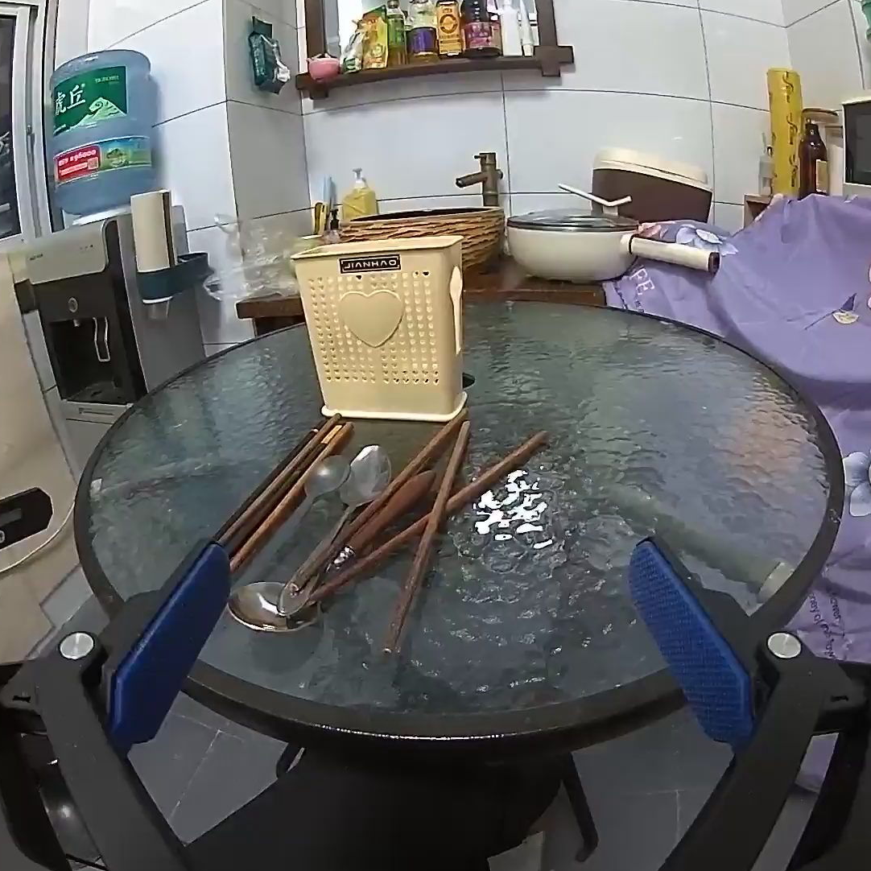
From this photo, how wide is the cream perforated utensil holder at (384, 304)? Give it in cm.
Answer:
about 13.7 cm
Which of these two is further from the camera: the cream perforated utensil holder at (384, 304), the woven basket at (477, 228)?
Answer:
the woven basket
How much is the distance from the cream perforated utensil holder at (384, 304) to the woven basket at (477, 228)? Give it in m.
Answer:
about 0.661 m
